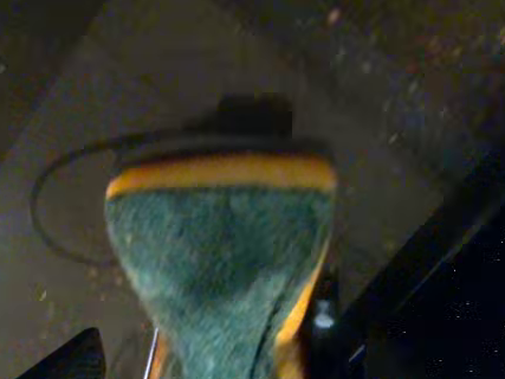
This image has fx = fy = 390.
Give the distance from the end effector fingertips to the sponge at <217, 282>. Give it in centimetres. Approximately 2 cm
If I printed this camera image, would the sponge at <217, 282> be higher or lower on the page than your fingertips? Higher
